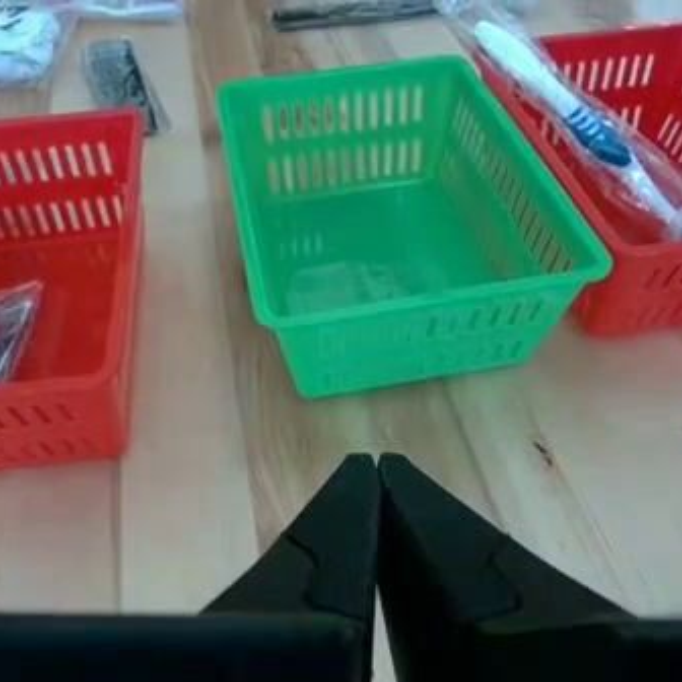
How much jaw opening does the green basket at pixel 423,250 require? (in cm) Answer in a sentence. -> For the green basket at pixel 423,250, the width is 11.2 cm.
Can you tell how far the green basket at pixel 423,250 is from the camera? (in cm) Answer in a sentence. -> The range from the camera to the green basket at pixel 423,250 is 29.5 cm.
